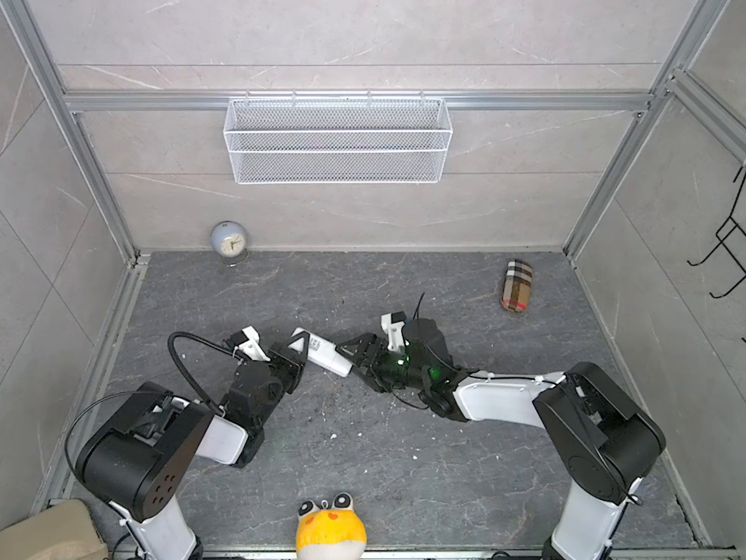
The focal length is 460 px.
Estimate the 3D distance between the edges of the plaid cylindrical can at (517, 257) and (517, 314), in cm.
16.2
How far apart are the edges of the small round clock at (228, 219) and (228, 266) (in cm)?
12.2
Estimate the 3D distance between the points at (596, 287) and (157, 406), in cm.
111.3
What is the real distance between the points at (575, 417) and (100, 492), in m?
0.51
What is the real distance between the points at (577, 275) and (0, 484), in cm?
135.9
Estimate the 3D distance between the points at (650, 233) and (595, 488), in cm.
71.6
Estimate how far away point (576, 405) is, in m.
0.51
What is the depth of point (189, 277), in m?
1.17
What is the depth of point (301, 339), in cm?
89.2
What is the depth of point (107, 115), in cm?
97.1
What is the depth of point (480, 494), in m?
0.84
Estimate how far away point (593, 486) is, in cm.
50.5
